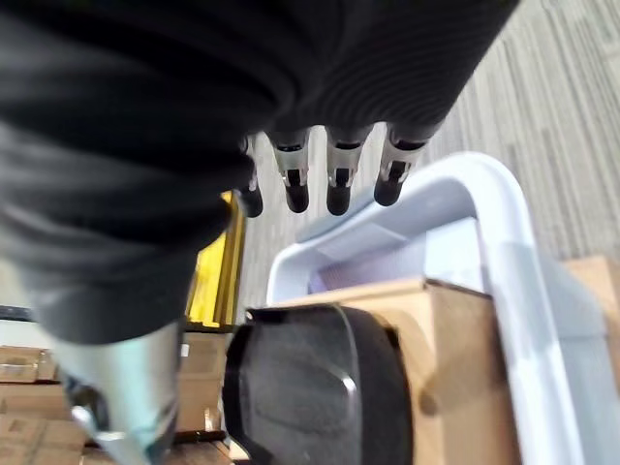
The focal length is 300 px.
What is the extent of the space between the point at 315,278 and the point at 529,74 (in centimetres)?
70.6

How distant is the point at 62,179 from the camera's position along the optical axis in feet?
0.16

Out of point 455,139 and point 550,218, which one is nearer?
point 550,218

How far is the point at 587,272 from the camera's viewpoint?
55.0 cm

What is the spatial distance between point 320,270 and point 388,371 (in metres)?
0.31

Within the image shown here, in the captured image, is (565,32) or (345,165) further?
(565,32)

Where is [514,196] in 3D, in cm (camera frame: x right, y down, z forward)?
(16.8, -3.9, 23.3)

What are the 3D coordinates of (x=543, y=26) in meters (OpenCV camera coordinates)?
(0.572, -0.505, 0.688)

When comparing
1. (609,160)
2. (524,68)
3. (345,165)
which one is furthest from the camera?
(524,68)

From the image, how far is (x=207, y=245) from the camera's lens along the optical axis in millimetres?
68

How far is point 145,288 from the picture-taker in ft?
0.20

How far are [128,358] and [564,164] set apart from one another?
32.28 inches

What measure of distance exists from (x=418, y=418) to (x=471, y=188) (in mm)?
178

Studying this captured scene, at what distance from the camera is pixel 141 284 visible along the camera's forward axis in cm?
6.0

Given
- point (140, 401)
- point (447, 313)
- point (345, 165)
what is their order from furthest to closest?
1. point (447, 313)
2. point (345, 165)
3. point (140, 401)

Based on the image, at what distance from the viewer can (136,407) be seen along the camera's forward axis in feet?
0.30

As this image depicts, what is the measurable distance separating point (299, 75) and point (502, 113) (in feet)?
2.90

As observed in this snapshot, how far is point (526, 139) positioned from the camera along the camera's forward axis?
0.68 meters

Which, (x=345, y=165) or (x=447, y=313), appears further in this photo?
(x=447, y=313)

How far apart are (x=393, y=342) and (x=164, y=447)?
15.1 centimetres

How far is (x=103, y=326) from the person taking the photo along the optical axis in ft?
0.20

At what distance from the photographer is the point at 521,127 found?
692 millimetres

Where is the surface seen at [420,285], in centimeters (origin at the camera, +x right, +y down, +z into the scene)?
(8.4, 2.5, 20.3)
